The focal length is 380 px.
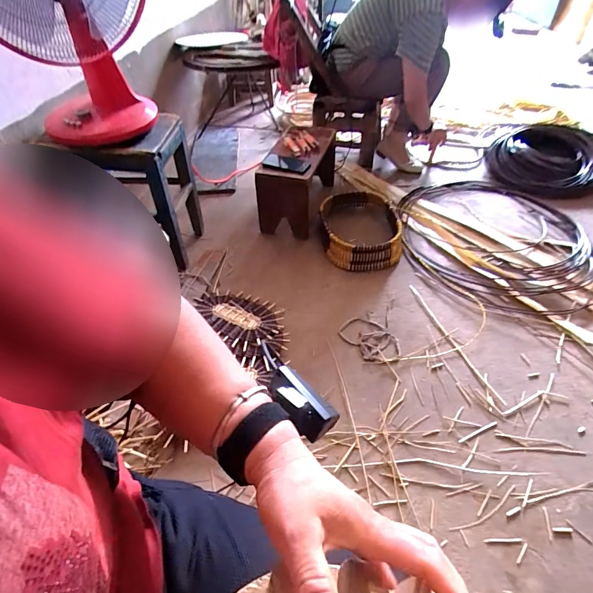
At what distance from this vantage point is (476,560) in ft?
2.445

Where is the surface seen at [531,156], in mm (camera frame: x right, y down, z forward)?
(1180, -704, 1888)

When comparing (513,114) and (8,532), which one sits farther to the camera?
(513,114)

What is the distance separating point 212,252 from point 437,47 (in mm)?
1237

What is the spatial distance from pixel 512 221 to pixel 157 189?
136.7 centimetres

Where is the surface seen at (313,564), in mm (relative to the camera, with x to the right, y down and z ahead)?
(10, 155, 218)

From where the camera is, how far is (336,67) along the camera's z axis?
5.567 feet

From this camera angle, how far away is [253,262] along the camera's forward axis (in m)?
1.411

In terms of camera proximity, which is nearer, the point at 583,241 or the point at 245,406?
the point at 245,406

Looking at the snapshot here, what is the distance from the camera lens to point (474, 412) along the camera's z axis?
0.968 meters

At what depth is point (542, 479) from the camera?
0.848m

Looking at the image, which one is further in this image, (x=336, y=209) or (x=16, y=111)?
(x=336, y=209)

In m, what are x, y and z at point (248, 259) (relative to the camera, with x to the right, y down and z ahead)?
(-0.184, -0.141, 1.436)

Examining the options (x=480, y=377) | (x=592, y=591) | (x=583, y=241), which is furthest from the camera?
(x=583, y=241)

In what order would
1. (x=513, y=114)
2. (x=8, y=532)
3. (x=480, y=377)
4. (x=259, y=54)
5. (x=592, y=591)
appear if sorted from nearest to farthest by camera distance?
(x=8, y=532), (x=592, y=591), (x=480, y=377), (x=259, y=54), (x=513, y=114)

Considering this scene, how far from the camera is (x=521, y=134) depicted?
191.6 centimetres

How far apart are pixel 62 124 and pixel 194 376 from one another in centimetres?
113.0

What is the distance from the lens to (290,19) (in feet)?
4.734

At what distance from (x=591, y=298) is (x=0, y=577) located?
59.89 inches

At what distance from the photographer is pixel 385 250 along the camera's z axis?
4.314 feet

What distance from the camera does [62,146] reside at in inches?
43.75

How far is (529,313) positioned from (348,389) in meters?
0.638

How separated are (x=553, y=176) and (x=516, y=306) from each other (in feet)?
3.511
